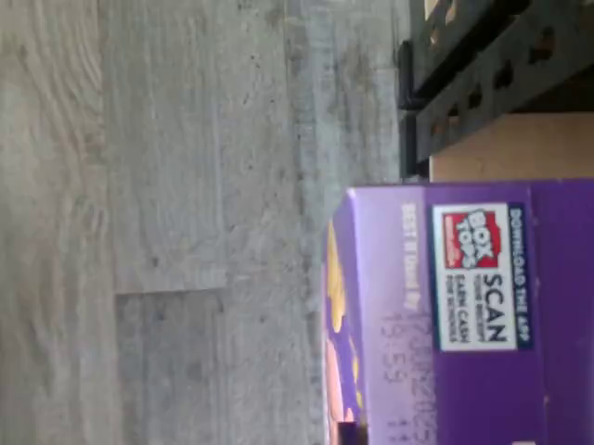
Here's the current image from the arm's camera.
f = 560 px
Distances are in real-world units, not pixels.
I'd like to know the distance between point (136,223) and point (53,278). roughly 7.5cm
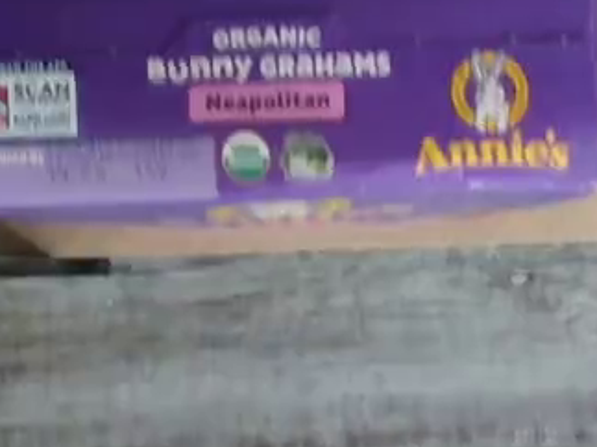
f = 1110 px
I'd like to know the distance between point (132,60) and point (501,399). roughly 31.1cm
